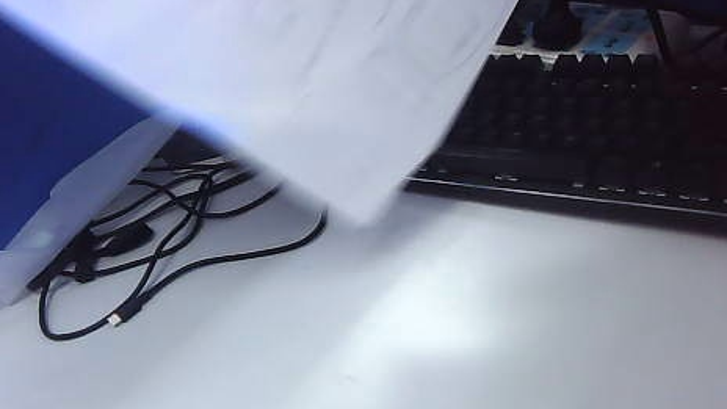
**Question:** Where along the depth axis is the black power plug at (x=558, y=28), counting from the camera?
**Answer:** About 58.1cm from the camera.

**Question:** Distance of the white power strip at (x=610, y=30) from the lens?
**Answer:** It's about 57.8cm away.

